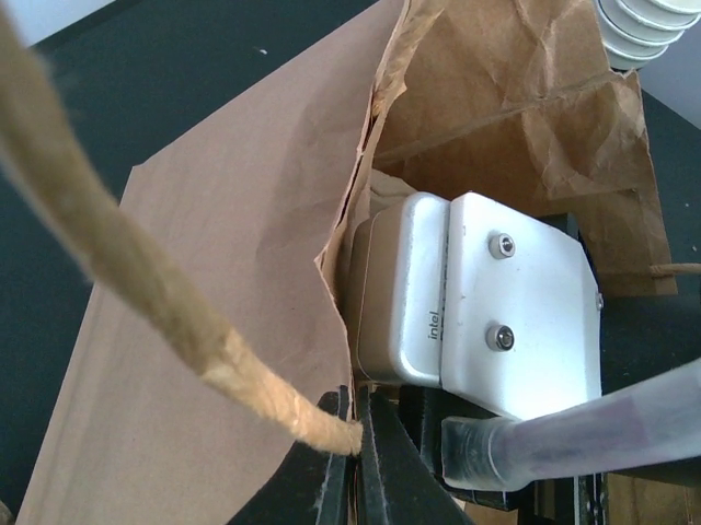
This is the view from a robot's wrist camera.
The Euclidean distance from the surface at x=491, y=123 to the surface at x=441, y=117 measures 21 millimetres.
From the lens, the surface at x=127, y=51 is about 452 millimetres away.
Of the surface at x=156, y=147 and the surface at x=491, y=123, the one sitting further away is the surface at x=156, y=147.
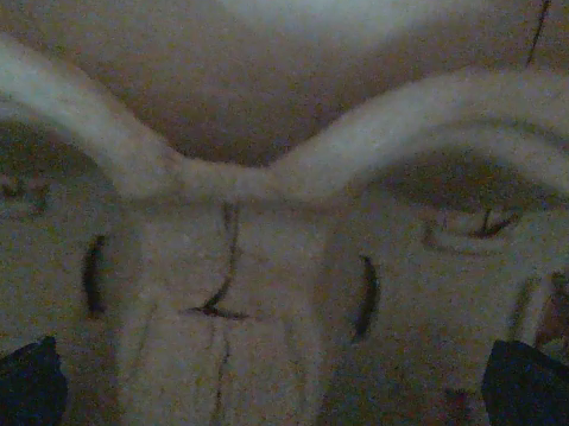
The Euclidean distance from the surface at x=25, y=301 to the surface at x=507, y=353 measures 110 millimetres.
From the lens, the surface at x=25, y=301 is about 113 millimetres away.
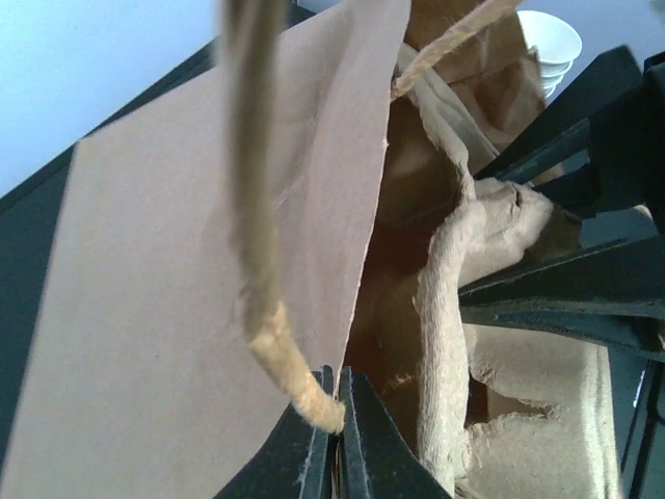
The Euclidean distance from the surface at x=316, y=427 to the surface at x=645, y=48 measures 675 millimetres.
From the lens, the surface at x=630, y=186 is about 145 millimetres away.
